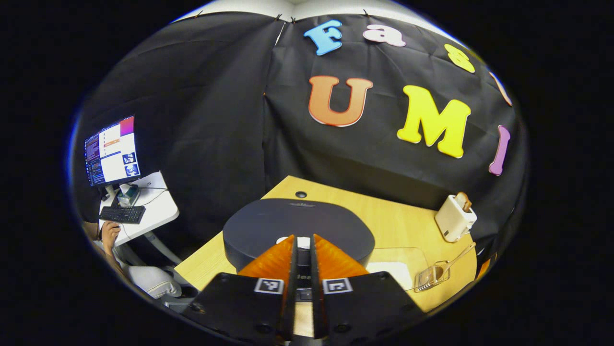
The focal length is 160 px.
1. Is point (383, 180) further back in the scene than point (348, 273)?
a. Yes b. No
a
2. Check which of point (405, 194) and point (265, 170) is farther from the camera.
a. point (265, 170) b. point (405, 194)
a
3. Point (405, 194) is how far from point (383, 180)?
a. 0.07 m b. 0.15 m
b
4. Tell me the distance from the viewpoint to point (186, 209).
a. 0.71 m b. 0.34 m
a
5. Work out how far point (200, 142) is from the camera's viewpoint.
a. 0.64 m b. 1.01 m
a
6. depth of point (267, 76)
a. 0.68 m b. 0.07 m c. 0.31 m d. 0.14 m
a
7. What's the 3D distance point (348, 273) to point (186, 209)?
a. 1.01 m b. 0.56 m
a
